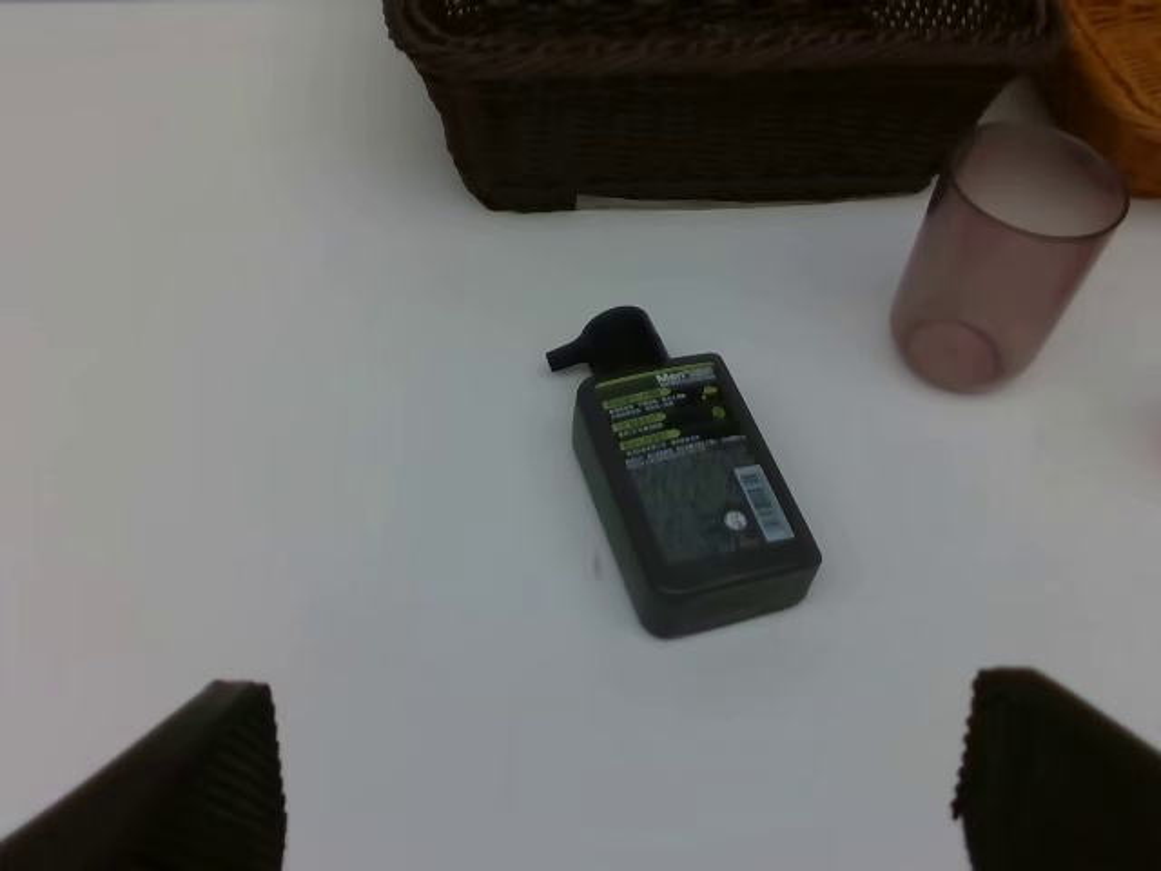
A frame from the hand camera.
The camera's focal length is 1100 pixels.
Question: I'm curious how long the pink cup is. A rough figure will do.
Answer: 11 centimeters.

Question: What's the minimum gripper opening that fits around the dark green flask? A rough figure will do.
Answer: 7 centimeters.

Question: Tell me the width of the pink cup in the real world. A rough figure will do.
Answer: 6 centimeters.

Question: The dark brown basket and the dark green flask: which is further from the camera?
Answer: The dark brown basket.

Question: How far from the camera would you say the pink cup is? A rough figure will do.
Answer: 41 centimeters.

